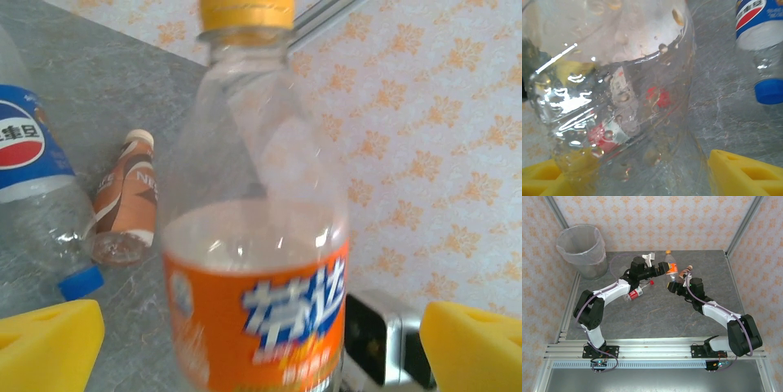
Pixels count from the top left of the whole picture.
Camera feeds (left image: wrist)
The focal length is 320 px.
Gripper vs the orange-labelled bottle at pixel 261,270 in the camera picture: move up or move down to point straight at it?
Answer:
Up
